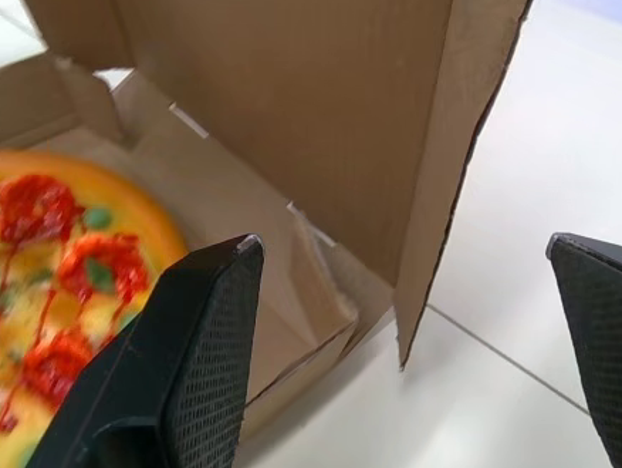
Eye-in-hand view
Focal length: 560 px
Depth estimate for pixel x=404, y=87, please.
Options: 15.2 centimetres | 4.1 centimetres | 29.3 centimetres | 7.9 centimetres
15.2 centimetres
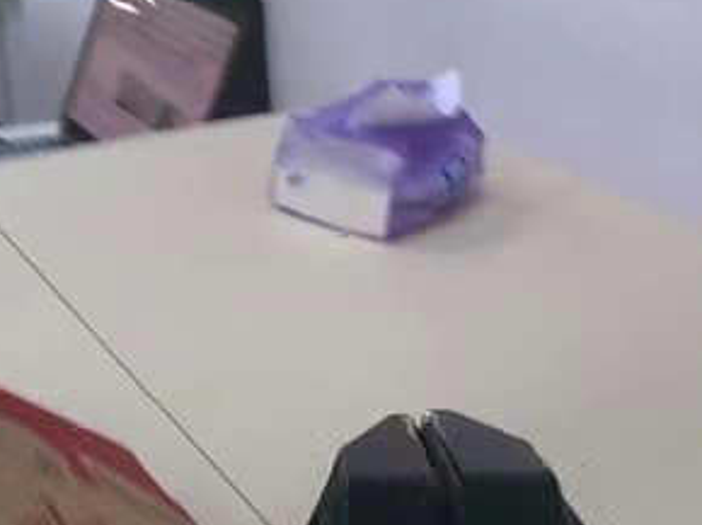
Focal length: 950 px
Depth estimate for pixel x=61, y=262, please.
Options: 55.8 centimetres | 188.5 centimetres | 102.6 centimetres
55.8 centimetres
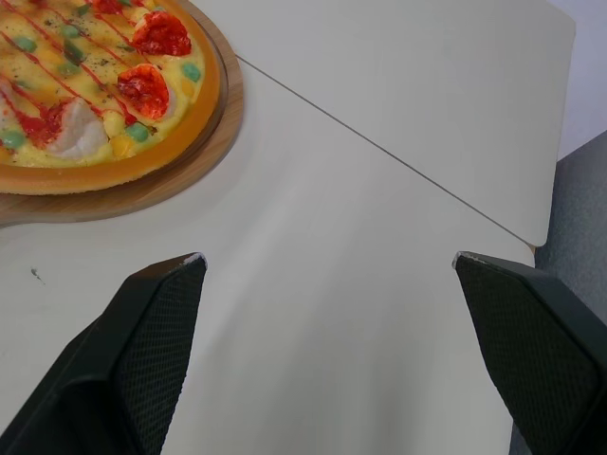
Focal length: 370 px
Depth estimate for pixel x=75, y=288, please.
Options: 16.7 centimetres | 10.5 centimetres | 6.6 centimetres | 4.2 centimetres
16.7 centimetres
